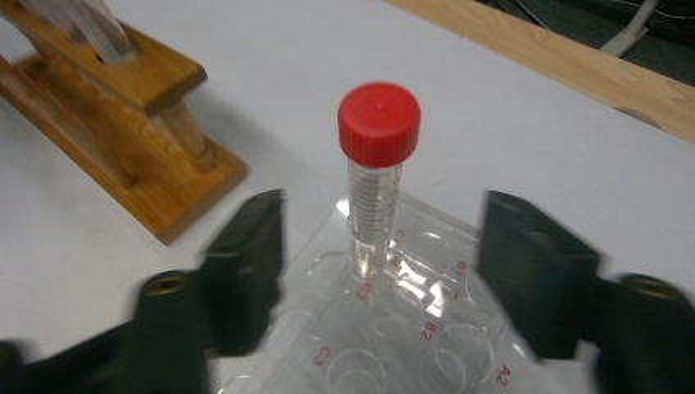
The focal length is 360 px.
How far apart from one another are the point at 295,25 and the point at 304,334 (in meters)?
0.284

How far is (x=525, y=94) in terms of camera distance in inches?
10.77

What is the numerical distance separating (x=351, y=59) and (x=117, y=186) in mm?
203

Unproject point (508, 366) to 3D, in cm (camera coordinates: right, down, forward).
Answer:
(7.7, 8.1, 16.9)

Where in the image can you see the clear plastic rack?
[426,327]

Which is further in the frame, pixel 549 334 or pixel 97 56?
pixel 97 56

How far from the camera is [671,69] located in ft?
4.001

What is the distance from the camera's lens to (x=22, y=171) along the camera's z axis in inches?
9.81

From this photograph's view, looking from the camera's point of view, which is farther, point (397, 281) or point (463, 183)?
point (463, 183)

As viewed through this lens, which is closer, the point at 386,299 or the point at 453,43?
the point at 386,299

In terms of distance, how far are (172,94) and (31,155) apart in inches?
6.94

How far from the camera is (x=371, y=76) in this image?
29.3cm

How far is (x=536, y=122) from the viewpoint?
25.6cm

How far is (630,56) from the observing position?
1271 mm

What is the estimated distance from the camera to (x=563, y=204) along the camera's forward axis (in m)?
0.217

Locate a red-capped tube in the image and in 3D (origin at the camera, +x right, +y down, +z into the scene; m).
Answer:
(376, 176), at (0.008, -0.005, 0.096)

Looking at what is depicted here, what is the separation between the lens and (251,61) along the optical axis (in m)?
0.311

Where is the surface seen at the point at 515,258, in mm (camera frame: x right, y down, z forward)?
(38, 14, 80)

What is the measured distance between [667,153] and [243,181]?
28.3cm
